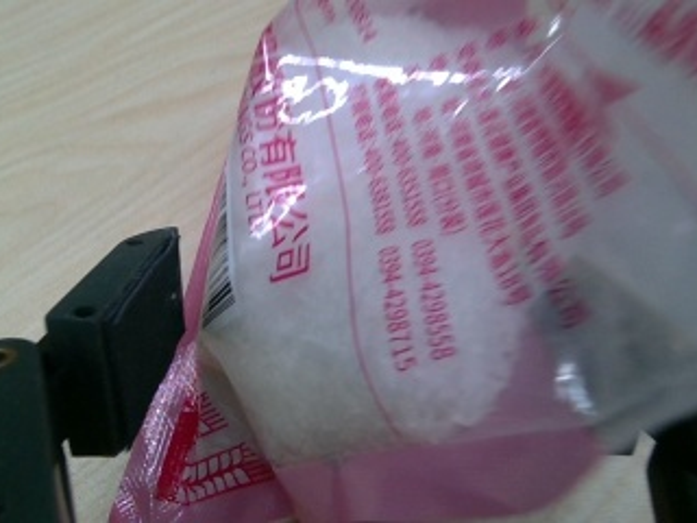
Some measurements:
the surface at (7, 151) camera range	14.9 centimeters.
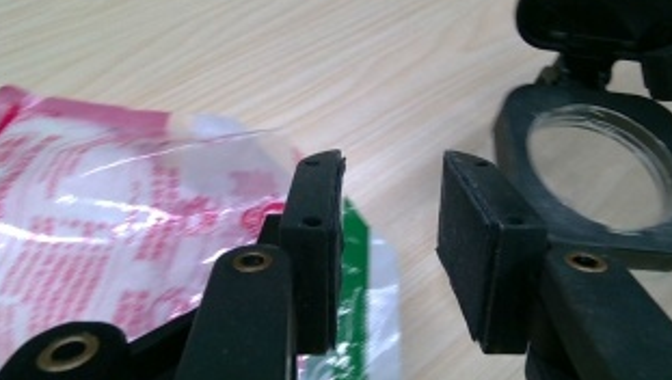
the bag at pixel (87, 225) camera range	19.4 centimeters.
